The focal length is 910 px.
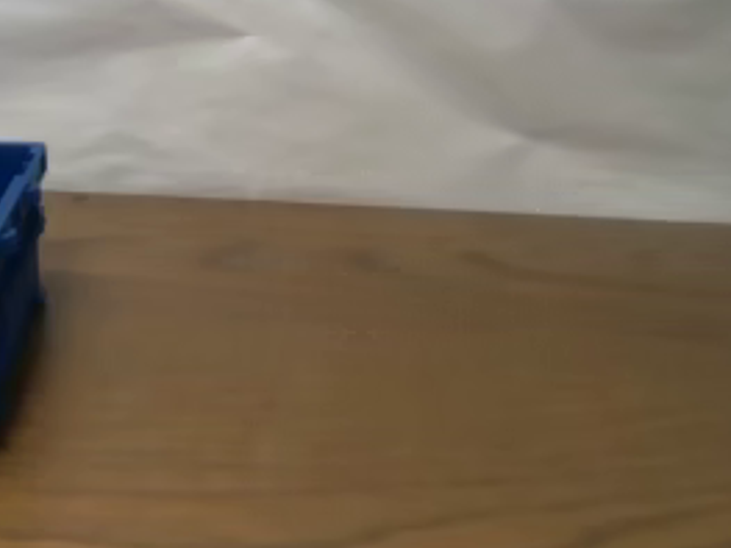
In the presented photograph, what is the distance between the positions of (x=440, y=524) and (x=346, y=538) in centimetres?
4.0

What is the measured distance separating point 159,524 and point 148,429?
0.194 ft

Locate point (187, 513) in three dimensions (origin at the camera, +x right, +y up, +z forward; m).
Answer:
(-0.070, -0.093, 0.345)

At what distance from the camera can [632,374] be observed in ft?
1.592

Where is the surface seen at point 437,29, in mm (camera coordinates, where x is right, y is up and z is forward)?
(41, 149, 580)

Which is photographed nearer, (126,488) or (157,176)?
(126,488)

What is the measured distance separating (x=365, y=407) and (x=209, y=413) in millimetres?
72

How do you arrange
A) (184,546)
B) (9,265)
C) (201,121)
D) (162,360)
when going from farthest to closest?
(201,121), (162,360), (9,265), (184,546)

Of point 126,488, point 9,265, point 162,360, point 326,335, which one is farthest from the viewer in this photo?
point 326,335

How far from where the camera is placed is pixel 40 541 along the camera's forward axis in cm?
32.1

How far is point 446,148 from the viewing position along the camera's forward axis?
616 millimetres

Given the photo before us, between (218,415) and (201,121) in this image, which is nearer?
(218,415)

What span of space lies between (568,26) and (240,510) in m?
0.380

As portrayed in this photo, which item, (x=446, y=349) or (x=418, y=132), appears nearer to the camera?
(x=446, y=349)

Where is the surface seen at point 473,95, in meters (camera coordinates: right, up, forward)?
(0.065, 0.112, 0.603)

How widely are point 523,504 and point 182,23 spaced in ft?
1.149

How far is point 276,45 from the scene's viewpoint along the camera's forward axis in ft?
1.869

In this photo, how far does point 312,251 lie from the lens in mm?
566

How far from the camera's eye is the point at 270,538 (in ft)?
1.121

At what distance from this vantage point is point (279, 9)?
1.838 ft

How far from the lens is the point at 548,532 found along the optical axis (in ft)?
1.206

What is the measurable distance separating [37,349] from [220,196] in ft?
0.692

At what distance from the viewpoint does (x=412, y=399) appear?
438mm
